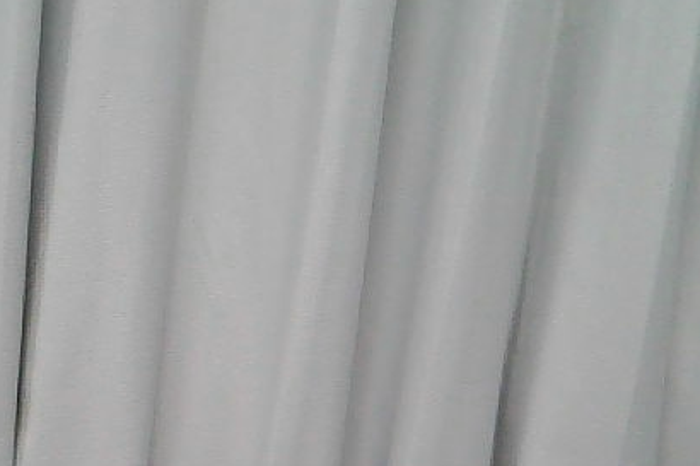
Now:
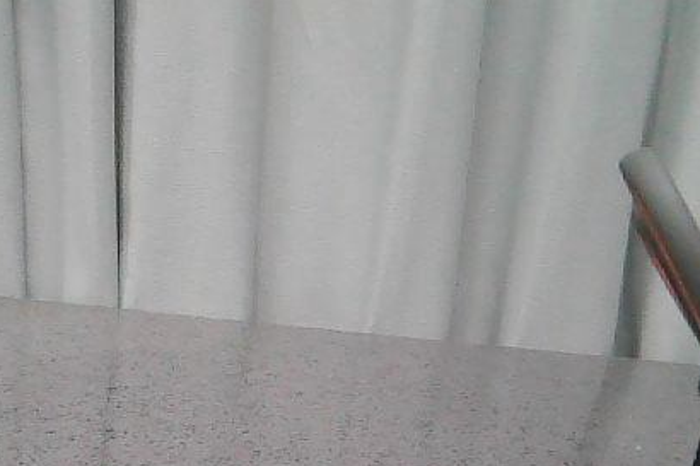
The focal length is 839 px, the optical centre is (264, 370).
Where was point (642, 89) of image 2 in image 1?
[504, 320]
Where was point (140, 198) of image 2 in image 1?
[41, 393]
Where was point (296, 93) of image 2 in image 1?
[196, 301]
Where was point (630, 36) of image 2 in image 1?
[493, 276]
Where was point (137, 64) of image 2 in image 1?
[47, 272]
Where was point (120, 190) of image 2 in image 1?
[22, 383]
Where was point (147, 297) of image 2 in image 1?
out of view
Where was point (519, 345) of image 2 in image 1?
out of view
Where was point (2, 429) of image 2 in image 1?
out of view
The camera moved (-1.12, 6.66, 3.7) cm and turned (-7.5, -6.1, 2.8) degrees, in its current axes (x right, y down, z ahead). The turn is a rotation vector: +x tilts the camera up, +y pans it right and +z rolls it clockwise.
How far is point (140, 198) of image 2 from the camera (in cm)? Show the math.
In image 1: (41, 393)
Lens distortion: small
Corrected for the turn = (41, 393) rotated by (7.5, 6.1, -2.8) degrees = (132, 292)
Disparity in y = 292 - 198 = 94 px
Pixels from centre = 292 - 370 = -78 px
Depth = (focal length * move down - pixels from centre * move ahead) / disparity = (839 * 6.66 - (-78) * 3.7) / 94 = (5587.74 - (-288.6)) / 94 = 5876.34 / 94 = 62.5 cm
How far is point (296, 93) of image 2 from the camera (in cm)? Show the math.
In image 1: (196, 301)
Lens distortion: small
Corrected for the turn = (196, 301) rotated by (7.5, 6.1, -2.8) degrees = (279, 190)
Disparity in y = 190 - 93 = 97 px
Pixels from centre = 190 - 370 = -180 px
Depth = (focal length * move down - pixels from centre * move ahead) / disparity = (839 * 6.66 - (-180) * 3.7) / 97 = (5587.74 - (-666)) / 97 = 6253.74 / 97 = 64.5 cm
